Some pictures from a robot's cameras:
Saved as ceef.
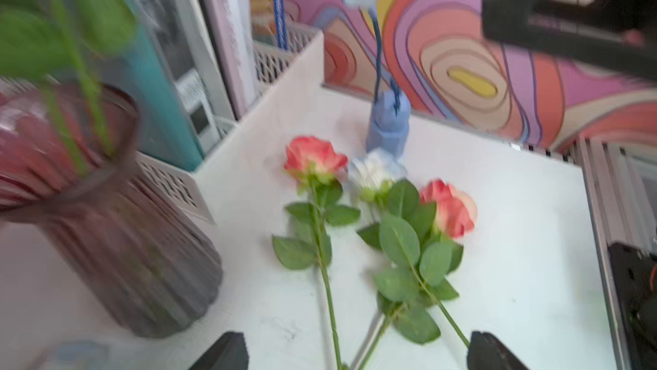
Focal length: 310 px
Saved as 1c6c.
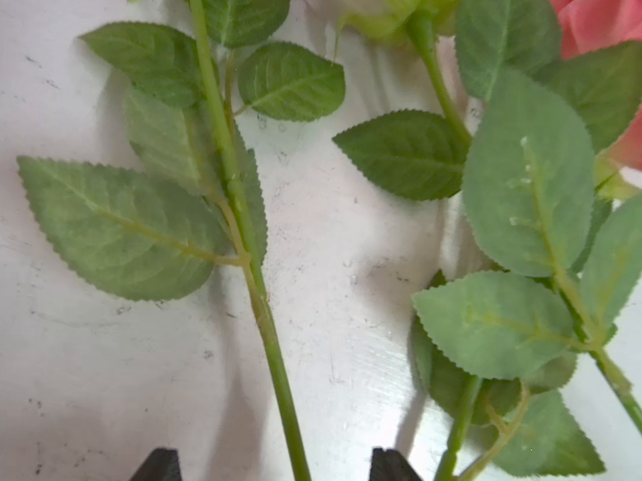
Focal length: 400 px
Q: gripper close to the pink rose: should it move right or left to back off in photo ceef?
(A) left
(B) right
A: (A)
